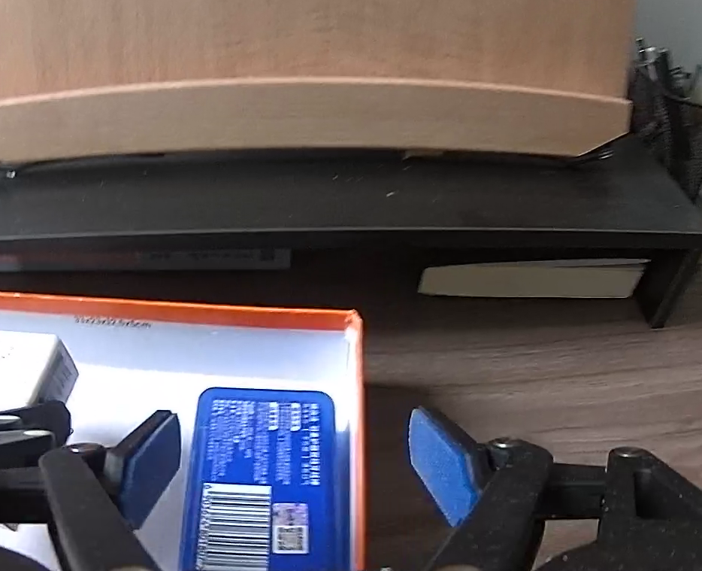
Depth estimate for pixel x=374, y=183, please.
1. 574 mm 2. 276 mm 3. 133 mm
2. 276 mm

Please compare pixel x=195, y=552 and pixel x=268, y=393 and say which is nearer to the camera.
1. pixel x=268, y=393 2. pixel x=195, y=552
2. pixel x=195, y=552

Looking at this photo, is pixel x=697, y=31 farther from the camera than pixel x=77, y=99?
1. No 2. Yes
2. Yes

